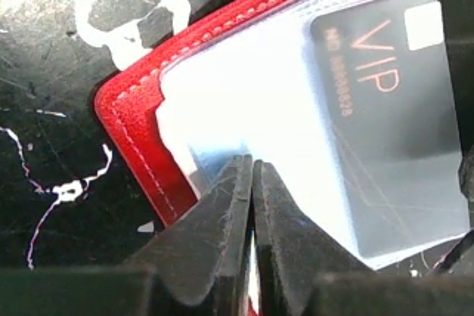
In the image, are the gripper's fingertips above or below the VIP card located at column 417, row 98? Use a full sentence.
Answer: In the image, the gripper's fingertips are below the VIP card located at column 417, row 98.
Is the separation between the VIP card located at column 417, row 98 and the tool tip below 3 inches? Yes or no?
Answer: yes
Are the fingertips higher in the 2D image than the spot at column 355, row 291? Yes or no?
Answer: Yes.
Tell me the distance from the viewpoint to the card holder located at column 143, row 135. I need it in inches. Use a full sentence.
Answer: The estimated depth of the card holder located at column 143, row 135 from the camera is 5.1 inches.
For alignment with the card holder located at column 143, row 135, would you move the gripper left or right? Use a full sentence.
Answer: To grasp the card holder located at column 143, row 135, the jaws have to slide left.
